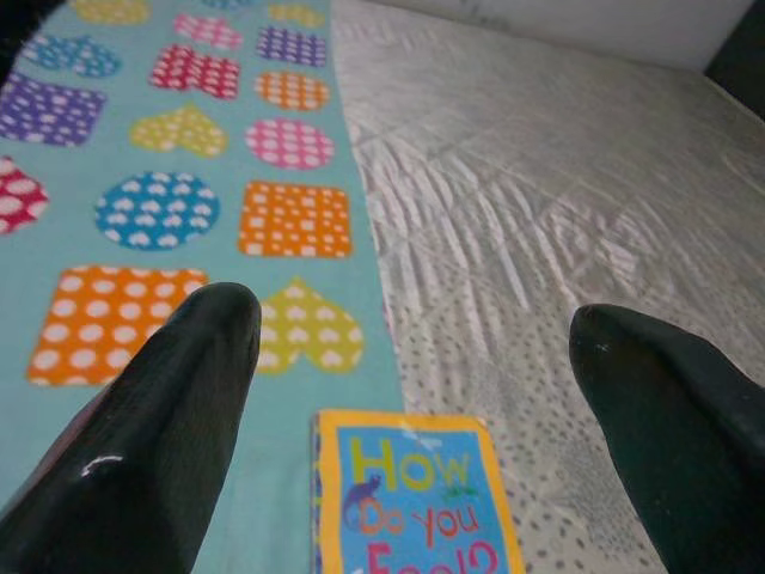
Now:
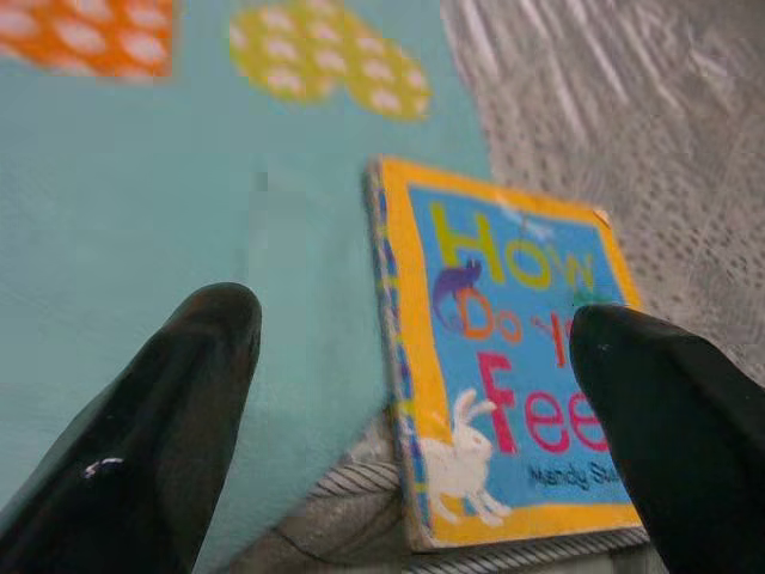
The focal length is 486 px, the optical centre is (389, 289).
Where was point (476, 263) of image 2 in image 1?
[377, 477]
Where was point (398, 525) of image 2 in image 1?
out of view
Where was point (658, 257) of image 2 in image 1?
[533, 444]
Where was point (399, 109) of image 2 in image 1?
[341, 363]
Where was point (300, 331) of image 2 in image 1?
[260, 541]
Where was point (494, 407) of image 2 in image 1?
out of view
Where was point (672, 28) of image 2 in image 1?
[582, 224]
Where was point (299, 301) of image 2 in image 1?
[261, 521]
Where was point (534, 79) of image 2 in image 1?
[450, 307]
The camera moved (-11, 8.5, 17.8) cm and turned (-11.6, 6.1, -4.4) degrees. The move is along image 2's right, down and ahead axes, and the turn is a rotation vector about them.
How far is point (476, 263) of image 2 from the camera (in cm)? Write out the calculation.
Same point in image 1: (377, 477)
Lens distortion: small
Corrected for the turn = (377, 477) rotated by (11.6, -6.1, 4.4) degrees = (317, 369)
Shift in x = 317 - 476 = -159 px
Pixels from centre = 317 - 389 = -72 px
Depth = (focal length * move right - pixels from centre * move ahead) / shift = (486 * (-11) - (-72) * 17.8) / (-159) = (-5346 - (-1281.6)) / (-159) = -4064.4 / (-159) = 25.6 cm
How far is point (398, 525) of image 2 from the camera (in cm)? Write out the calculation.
Same point in image 1: out of view, so can't triangulate
Estimated depth: about 19.5 cm
